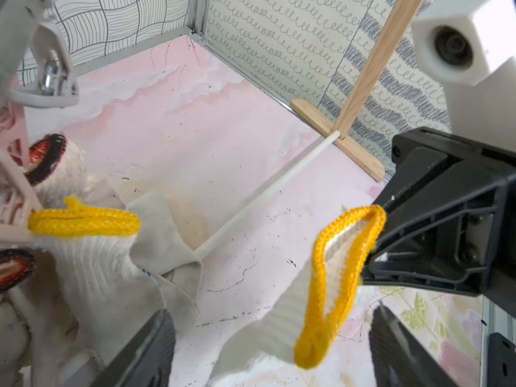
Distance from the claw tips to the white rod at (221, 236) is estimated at twenty-eight centimetres.
